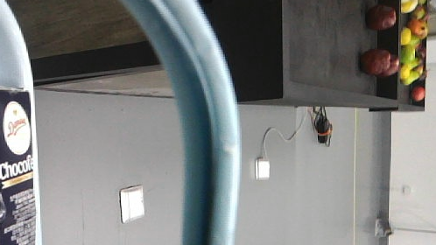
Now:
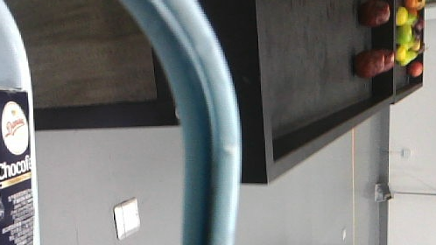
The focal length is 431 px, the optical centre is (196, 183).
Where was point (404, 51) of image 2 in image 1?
[407, 70]
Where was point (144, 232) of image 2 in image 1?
[148, 220]
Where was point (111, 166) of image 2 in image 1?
[121, 151]
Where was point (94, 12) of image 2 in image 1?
out of view
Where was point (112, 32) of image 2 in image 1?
out of view
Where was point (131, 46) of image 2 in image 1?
out of view
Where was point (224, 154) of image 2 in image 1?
moved
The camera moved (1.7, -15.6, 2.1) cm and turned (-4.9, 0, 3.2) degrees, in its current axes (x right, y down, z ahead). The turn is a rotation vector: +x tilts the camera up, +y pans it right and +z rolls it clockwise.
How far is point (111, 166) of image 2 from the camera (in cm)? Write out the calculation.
Match in image 1: (121, 151)
Lens distortion: small
Without the rotation = (121, 151) rotated by (4.9, 0, -3.2) degrees = (118, 118)
Shift in y = 118 - 166 = -48 px
Pixels from centre = 118 - 183 = -65 px
Depth = (focal length × move down - pixels from centre × move ahead) / shift = (431 × (-15.6) - (-65) × 2.1) / (-48) = (-6723.6 - (-136.5)) / (-48) = -6587.1 / (-48) = 137.2 cm
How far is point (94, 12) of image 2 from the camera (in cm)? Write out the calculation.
Match in image 1: out of view, so can't triangulate
Depth ≈ 65.4 cm
